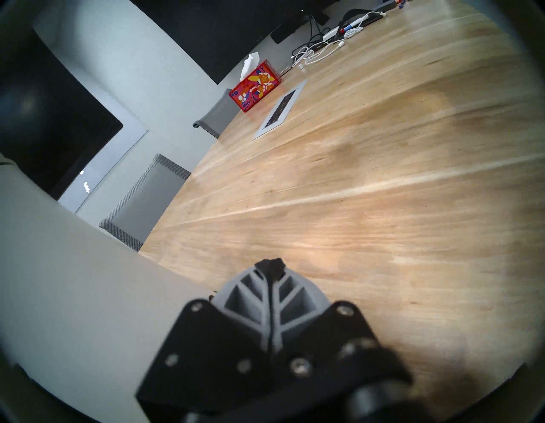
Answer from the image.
Prompt: Distance of point (324, 272) from the lens? Answer in a sentence.
Response: Along the camera's viewing axis, point (324, 272) is 172 mm out.

Prompt: depth of point (280, 59)
Answer in a sentence.
Response: The range from the camera to point (280, 59) is 1233 mm.

Prompt: For this photo, is point (158, 30) or point (133, 94) closer to the camera? Answer in a sentence.
Response: Comparing how far point (158, 30) and point (133, 94) are from the camera, the nearer is point (158, 30).

